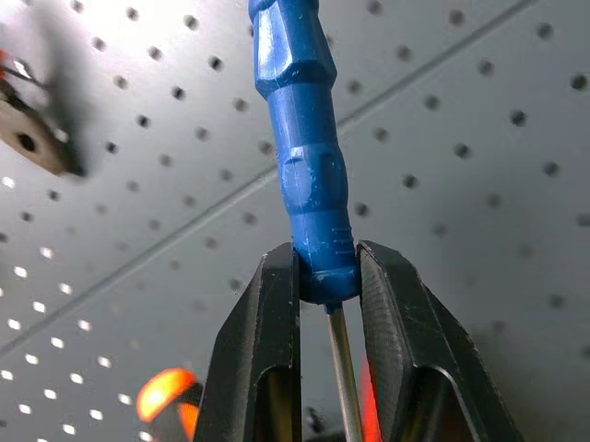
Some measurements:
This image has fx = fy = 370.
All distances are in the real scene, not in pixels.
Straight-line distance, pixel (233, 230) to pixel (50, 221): 5 inches.
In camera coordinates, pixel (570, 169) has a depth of 7 inches.
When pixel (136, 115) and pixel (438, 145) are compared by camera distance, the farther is pixel (136, 115).
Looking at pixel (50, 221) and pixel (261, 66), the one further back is pixel (50, 221).
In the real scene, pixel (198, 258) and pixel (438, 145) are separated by 6 inches, point to point.
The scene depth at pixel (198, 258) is 9 inches.
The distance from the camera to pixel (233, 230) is 9 inches.
